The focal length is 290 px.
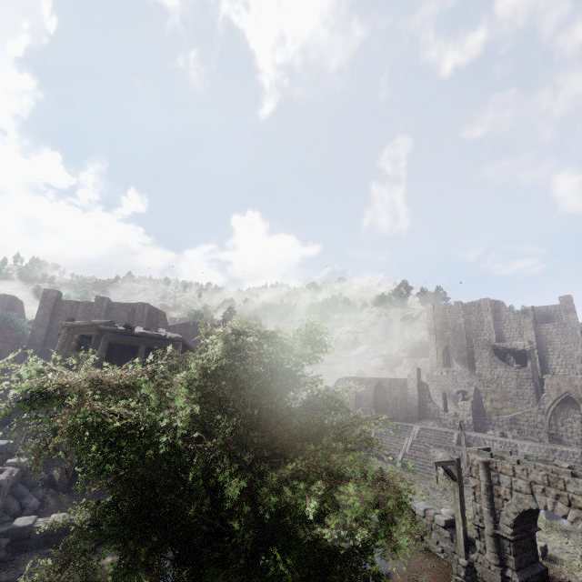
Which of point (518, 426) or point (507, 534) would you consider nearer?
point (507, 534)

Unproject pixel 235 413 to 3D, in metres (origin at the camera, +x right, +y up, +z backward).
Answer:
(-1.14, -2.53, -6.01)

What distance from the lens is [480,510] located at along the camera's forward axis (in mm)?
13312

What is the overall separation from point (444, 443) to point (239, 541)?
98.7ft

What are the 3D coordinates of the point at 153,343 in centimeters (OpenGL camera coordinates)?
(-925, -351, -1955)

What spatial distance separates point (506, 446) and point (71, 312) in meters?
44.5

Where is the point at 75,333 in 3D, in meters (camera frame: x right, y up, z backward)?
(-13.29, -2.60, -17.91)

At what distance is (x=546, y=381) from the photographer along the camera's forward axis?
27.2 m

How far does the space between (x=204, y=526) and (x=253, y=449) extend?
195 cm

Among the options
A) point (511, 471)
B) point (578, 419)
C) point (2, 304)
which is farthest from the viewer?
point (2, 304)

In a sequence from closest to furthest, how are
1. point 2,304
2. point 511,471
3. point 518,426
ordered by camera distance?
point 511,471 → point 518,426 → point 2,304

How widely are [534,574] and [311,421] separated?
14421 mm

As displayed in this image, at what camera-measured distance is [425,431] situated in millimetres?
29984

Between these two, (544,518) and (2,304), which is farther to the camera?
(2,304)

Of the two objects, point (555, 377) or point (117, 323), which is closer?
point (555, 377)

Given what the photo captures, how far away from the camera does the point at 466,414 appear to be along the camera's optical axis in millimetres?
30812

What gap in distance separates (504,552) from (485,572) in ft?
3.97

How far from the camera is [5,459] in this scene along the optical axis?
585 inches

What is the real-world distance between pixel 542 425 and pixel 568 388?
408 centimetres

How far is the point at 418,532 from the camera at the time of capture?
51.1 ft

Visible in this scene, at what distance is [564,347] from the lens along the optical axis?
4153 centimetres

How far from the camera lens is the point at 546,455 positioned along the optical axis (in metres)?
23.6

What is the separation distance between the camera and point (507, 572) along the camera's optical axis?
471 inches
